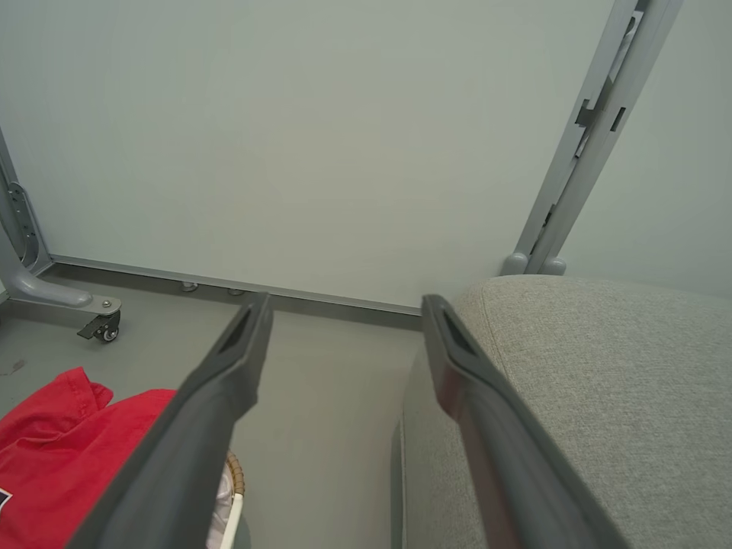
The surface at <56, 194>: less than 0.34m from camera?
no
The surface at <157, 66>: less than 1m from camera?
yes
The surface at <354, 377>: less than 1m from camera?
yes
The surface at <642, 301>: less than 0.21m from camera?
no
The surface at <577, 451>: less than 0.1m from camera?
no
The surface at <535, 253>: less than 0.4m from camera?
no
